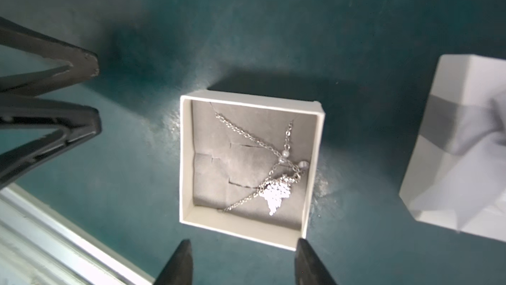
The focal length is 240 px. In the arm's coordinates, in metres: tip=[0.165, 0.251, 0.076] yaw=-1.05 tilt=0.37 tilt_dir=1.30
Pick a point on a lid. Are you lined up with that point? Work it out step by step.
Lid: at (481, 168)
Going straight down, the gripper lands at: (264, 185)
Gap right in the picture ≈ 0.097 m
Gap up in the picture ≈ 0.028 m
Picture right, in the arm's axes = (cos(yaw), sin(yaw)) = (cos(-1.05), sin(-1.05)) = (0.498, -0.867)
Picture up, in the arm's axes = (-sin(yaw), cos(yaw)) = (0.867, 0.498)
Move = gap right · picture right + gap up · picture up = 0.097 · (0.498, -0.867) + 0.028 · (0.867, 0.498) = (0.073, -0.070) m
New position = tip + move = (0.165, 0.251) + (0.073, -0.070) = (0.238, 0.181) m
Distance to move = √(0.073² + (-0.070)²) = 0.101 m
Lined up (within 0.02 m)? 0.101 ≥ 0.02, so no
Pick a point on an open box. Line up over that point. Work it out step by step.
Open box: at (244, 230)
Going straight down, the gripper lands at: (264, 185)
Gap right in the picture ≈ -0.011 m
Gap up in the picture ≈ -0.027 m
Picture right, in the arm's axes = (cos(yaw), sin(yaw)) = (cos(-1.05), sin(-1.05)) = (0.498, -0.867)
Picture up, in the arm's axes = (-sin(yaw), cos(yaw)) = (0.867, 0.498)
Move = gap right · picture right + gap up · picture up = -0.011 · (0.498, -0.867) + (-0.027) · (0.867, 0.498) = (-0.029, -0.004) m
New position = tip + move = (0.165, 0.251) + (-0.029, -0.004) = (0.136, 0.247) m
Distance to move = √((-0.029)² + (-0.004)²) = 0.029 m
Lined up before the move (within 0.02 m)? 0.029 ≥ 0.02, so no
